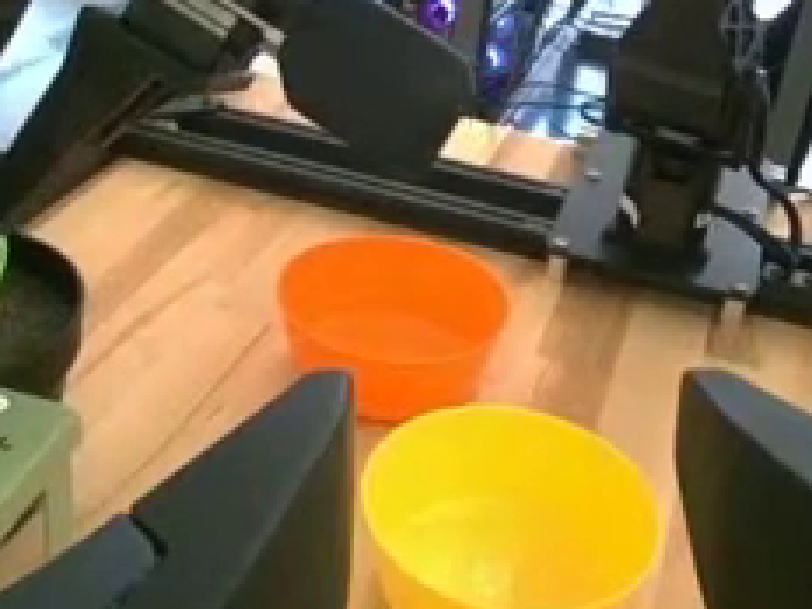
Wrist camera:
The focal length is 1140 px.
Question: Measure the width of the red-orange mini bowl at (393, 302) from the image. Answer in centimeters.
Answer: That'd be about 11.0 centimeters.

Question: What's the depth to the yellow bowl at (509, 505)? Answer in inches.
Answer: The depth is 19.6 inches.

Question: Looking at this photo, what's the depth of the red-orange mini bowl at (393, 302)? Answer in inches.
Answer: About 24.5 inches from the camera.

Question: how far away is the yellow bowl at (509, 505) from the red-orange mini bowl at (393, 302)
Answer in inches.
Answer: It's about 6.2 inches.

